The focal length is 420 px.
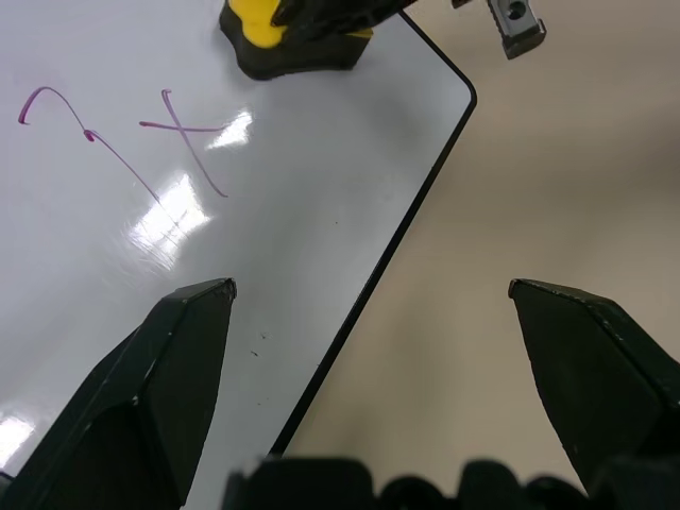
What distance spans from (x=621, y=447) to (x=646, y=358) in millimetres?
15

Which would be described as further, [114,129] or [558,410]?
[114,129]

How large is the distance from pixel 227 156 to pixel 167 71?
1.66 inches

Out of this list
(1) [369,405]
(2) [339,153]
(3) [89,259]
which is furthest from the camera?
(2) [339,153]

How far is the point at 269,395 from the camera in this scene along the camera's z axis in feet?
0.51

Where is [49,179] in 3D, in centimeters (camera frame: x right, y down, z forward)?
(-9.7, -2.7, 13.9)

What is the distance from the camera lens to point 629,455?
6.4cm

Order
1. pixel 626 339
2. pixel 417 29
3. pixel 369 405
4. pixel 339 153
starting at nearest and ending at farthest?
1. pixel 626 339
2. pixel 369 405
3. pixel 339 153
4. pixel 417 29

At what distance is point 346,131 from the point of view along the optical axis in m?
0.20

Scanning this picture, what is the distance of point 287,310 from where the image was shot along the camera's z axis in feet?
0.55

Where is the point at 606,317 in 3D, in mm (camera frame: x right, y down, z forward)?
(46, 10, 72)

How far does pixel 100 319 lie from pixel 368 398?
0.10 m

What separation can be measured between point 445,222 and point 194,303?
0.16 m

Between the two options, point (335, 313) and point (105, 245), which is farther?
point (335, 313)

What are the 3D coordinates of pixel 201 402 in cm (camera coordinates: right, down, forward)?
(-2.6, 2.7, 7.9)

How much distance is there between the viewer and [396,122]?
0.22 metres

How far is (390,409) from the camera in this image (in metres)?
0.17

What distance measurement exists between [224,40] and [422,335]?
0.517 ft

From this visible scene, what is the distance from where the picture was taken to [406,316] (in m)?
0.19

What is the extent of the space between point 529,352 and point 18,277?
14.7 centimetres

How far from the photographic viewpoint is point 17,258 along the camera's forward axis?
12.9 centimetres

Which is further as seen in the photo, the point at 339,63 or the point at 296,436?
the point at 339,63

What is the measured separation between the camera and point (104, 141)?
0.15m
